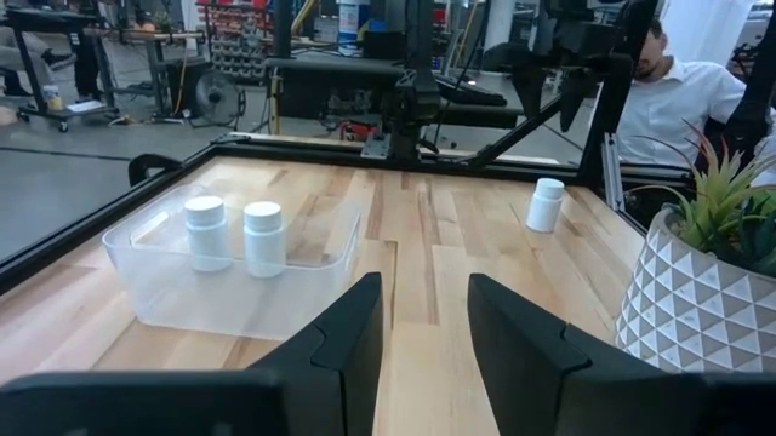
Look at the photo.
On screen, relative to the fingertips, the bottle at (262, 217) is higher.
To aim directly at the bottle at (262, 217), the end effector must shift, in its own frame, down.
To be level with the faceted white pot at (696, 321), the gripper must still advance 5.6 inches.
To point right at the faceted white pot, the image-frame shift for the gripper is down.
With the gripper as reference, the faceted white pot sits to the right.
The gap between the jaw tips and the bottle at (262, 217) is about 10.3 inches.
